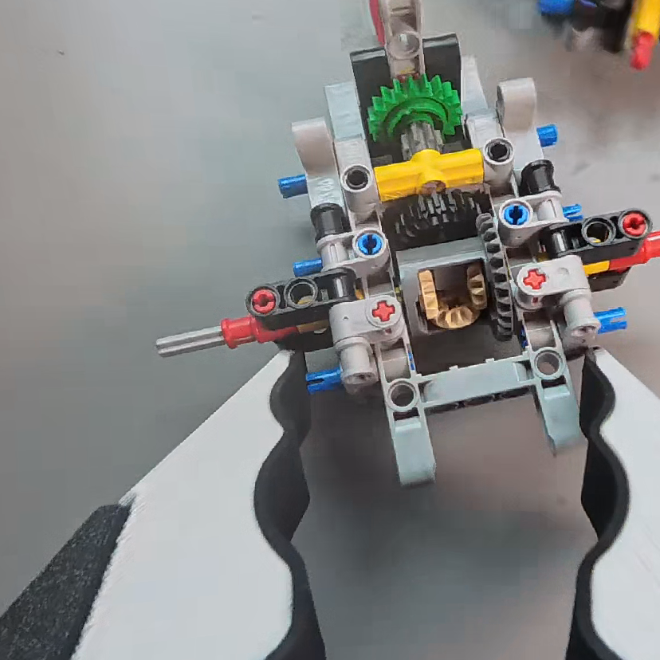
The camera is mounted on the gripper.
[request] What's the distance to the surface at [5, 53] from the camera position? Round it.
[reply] 21 cm
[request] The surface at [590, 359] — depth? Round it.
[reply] 12 cm
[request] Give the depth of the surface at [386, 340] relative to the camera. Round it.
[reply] 14 cm
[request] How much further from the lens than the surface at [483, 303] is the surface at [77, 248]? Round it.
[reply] 5 cm
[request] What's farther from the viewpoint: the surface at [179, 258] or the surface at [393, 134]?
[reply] The surface at [179, 258]
